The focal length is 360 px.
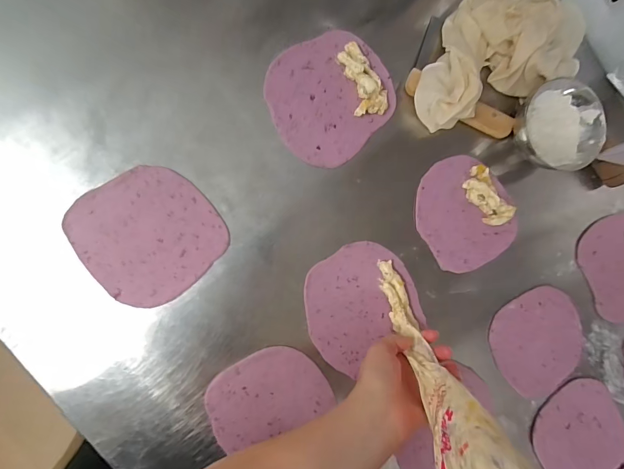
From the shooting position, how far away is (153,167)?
15.66 inches

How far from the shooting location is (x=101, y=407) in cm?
39.4

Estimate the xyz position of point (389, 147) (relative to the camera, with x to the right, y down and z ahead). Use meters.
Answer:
(0.096, -0.108, 0.445)

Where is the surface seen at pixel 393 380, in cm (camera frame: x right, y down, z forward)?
(8.0, 14.2, 34.9)

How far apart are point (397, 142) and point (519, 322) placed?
28.6 cm

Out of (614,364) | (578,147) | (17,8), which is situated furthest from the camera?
(614,364)

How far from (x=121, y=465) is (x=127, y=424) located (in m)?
0.04

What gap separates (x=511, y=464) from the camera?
8.91 inches

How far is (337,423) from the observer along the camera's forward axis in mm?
315

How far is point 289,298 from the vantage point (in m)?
0.42

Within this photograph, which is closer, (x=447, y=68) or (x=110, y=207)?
(x=110, y=207)

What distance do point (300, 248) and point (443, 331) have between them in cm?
21.3

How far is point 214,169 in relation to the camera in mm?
408

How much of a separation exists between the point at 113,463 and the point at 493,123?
23.64 inches

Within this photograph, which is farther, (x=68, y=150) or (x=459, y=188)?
(x=459, y=188)

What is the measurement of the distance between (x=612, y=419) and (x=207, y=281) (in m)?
0.58

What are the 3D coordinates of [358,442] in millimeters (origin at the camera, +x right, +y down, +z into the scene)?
(40, 178, 306)

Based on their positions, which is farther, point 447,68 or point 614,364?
point 614,364

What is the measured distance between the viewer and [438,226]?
453 mm

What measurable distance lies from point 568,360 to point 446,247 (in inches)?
9.33

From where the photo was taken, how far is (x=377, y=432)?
0.31 m

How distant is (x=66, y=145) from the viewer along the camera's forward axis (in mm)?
386

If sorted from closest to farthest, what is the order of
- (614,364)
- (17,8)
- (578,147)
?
1. (17,8)
2. (578,147)
3. (614,364)
